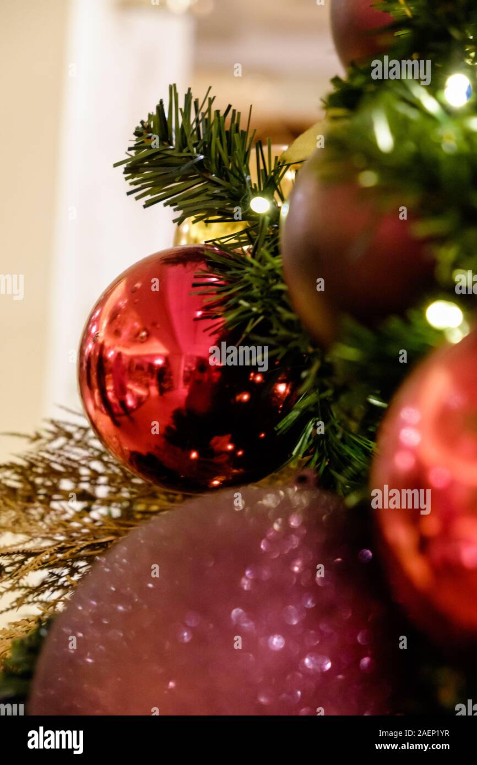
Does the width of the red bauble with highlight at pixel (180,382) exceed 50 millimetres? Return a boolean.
True
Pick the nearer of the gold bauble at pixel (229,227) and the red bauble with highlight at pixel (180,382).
The closer one is the red bauble with highlight.
